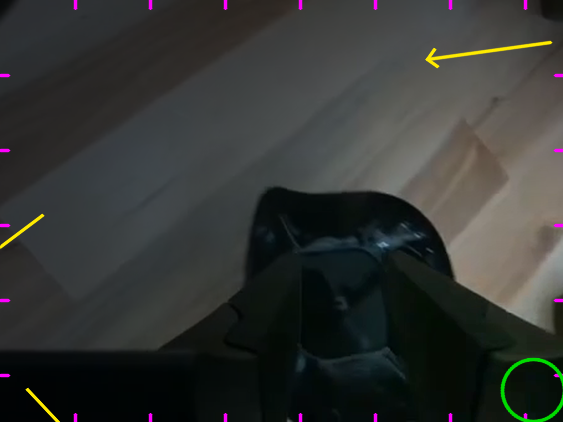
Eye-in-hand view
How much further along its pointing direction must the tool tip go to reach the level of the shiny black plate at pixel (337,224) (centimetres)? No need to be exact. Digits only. 4
